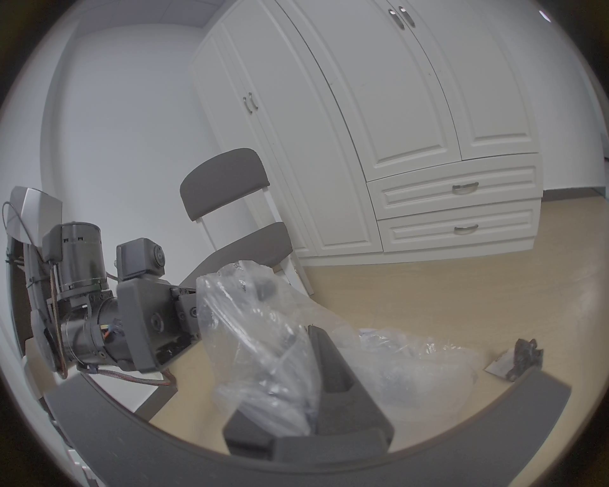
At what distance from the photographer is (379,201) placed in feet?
2.197

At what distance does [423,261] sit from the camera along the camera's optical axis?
0.710 m

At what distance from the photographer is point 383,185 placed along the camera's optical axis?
0.627m

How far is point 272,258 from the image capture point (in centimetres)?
35.2

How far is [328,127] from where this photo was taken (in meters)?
0.602

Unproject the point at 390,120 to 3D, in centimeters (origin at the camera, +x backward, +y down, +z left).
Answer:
(-47.9, -46.1, -31.9)

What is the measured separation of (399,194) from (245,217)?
115.6 centimetres

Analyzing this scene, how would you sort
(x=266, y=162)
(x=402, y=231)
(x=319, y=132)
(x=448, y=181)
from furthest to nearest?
(x=266, y=162) > (x=402, y=231) > (x=319, y=132) > (x=448, y=181)

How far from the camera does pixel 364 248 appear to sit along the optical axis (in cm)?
83.8

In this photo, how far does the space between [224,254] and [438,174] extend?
839 mm

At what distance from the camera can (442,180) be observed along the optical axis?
49.1cm

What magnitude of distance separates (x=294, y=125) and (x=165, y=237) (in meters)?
0.974

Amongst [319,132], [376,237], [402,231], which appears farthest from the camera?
[376,237]

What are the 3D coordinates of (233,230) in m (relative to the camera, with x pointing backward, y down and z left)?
(-1.246, -0.109, 0.567)

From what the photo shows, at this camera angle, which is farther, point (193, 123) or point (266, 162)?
point (193, 123)

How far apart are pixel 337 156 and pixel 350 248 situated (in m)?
0.479

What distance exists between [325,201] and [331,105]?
0.439 metres

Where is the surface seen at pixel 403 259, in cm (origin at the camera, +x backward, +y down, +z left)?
(-76.3, 7.7, -50.6)

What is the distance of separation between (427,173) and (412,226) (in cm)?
24.0

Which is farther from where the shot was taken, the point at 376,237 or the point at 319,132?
the point at 376,237

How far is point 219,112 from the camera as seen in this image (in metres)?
0.780

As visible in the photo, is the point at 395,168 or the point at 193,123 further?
the point at 193,123

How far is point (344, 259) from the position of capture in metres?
0.952
